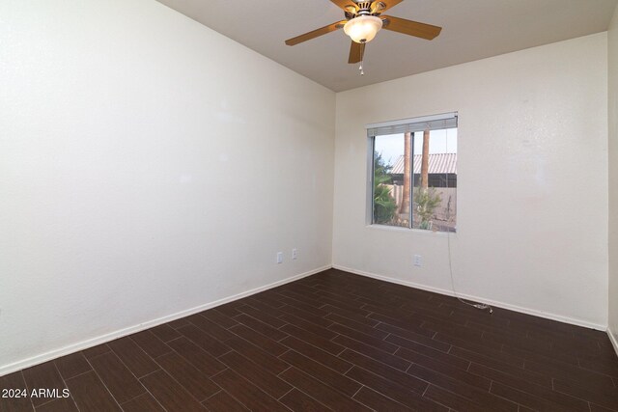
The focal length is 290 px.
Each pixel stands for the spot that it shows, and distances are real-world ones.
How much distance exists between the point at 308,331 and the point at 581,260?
2560mm

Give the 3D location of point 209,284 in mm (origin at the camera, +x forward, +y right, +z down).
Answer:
(2809, -970, 760)

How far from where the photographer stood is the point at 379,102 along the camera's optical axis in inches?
152

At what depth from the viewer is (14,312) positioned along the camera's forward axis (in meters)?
1.80

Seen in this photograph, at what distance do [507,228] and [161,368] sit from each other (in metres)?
3.30

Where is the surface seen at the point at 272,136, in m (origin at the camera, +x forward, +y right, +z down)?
(3.38, -0.42, -0.81)

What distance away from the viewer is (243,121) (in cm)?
306

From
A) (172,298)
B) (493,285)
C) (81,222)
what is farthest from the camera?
(493,285)

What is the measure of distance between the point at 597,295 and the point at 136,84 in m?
4.31

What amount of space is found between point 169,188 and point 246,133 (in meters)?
1.02

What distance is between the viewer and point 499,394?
67.0 inches

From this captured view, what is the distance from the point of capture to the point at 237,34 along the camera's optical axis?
2781mm

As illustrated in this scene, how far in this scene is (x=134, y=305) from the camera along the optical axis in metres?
2.30

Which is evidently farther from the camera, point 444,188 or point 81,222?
point 444,188

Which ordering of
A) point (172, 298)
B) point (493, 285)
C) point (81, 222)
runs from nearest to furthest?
point (81, 222), point (172, 298), point (493, 285)

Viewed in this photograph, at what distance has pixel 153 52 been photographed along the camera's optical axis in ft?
7.72

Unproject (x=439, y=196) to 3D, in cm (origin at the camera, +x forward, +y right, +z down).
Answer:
(349, 158, -12)

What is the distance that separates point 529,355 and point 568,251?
119cm

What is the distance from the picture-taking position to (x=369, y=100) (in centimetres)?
396

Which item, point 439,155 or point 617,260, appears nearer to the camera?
point 617,260

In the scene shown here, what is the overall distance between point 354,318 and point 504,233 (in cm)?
180

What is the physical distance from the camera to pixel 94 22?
2043 mm
